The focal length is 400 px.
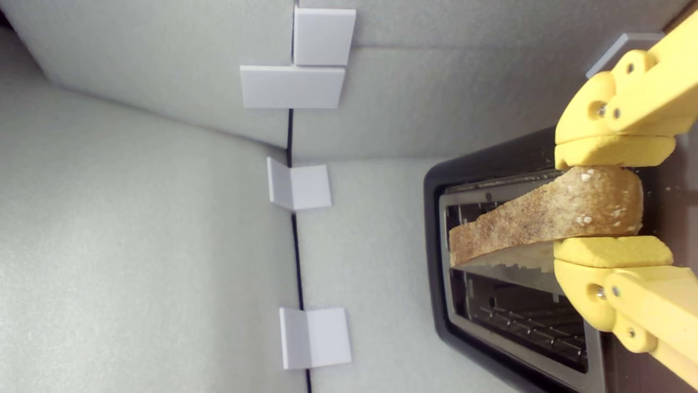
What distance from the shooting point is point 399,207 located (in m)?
0.598

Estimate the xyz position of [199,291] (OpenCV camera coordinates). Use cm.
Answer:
(-14.0, 8.8, 41.8)

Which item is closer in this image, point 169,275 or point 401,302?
point 169,275

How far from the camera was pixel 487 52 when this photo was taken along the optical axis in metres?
0.452

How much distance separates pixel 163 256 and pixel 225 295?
0.075 m

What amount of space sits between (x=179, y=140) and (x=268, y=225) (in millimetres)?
147

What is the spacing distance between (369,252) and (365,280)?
0.039m

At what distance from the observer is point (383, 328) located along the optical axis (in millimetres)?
529

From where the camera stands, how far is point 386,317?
1.759 ft

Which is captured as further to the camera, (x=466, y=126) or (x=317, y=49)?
(x=466, y=126)

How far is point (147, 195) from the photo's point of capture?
0.431 m

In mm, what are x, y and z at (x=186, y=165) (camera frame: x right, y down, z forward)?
(-175, -47, 476)

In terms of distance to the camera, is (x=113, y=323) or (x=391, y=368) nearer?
(x=113, y=323)

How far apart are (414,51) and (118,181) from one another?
13.38 inches

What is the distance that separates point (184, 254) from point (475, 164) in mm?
315

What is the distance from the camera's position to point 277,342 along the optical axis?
1.509ft

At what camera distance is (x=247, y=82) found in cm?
45.9

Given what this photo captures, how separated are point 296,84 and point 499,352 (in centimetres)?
35.2

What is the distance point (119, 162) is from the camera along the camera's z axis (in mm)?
431

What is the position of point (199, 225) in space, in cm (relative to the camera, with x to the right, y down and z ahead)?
(-15.2, 2.2, 45.0)

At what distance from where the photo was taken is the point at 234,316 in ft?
1.419
